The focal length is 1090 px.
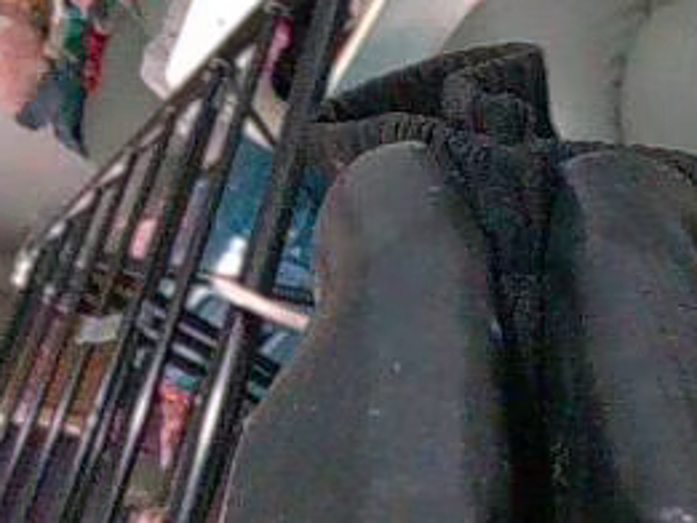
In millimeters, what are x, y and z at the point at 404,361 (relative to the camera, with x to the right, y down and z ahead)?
(3, 6, 63)

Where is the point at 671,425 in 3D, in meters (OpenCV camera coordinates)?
(0.018, 0.009, 0.058)

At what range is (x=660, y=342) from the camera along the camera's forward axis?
6.4cm

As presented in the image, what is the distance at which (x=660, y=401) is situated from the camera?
60 millimetres

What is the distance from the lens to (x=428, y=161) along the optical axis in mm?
86

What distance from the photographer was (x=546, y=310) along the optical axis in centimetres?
7.5

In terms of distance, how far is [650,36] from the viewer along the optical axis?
1.008 m

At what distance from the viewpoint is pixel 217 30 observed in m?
1.178

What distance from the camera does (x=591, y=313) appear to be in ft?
0.223

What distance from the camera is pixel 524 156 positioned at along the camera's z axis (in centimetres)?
9.0

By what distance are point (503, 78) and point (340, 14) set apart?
18.71 inches

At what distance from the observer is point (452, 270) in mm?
71

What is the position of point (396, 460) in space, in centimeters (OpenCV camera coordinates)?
(0.3, 1.0, 5.8)
